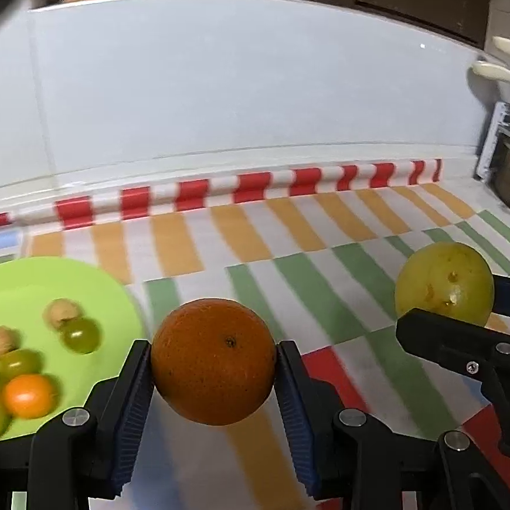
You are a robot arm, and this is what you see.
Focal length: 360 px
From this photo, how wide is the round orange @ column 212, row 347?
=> Around 1.5 in
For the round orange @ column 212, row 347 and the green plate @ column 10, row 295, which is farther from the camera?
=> The green plate
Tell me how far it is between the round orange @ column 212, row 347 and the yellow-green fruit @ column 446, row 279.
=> Around 3.9 in
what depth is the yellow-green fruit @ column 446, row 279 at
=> Around 4.9 in
